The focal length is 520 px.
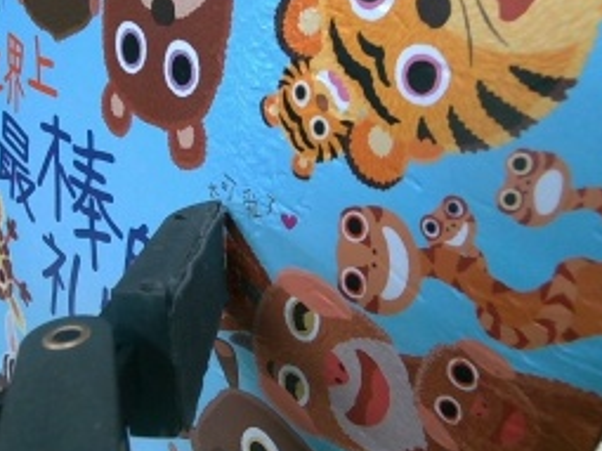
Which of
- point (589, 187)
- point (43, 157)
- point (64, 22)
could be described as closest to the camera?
point (589, 187)

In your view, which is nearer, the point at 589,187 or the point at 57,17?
the point at 589,187

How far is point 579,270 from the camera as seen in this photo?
63 mm

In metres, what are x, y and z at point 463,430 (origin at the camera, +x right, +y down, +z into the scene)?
(0.024, 0.031, 0.077)

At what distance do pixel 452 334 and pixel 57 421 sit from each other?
0.170ft

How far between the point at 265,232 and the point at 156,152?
0.03m

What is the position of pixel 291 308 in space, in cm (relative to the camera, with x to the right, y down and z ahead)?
(-0.2, 1.5, 9.2)

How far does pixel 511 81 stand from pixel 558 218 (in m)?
0.02

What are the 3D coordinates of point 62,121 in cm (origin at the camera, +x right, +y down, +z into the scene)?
(-6.2, -2.7, 13.4)

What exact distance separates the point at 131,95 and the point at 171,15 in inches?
0.83

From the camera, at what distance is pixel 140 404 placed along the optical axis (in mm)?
72

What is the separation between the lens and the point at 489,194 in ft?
0.22

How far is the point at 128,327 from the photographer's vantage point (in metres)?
0.07

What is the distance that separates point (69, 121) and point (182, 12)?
55 mm

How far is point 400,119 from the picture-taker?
0.07 meters

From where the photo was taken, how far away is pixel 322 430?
0.09 meters

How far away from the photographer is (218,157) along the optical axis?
9.5cm

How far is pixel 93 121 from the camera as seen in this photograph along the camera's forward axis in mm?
123

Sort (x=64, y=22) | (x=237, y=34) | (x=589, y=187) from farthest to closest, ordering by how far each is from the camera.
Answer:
(x=64, y=22)
(x=237, y=34)
(x=589, y=187)

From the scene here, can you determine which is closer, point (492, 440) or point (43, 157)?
point (492, 440)

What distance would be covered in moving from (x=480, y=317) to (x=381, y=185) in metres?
0.02

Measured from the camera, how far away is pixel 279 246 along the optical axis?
9.1 cm

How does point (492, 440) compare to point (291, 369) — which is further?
point (291, 369)
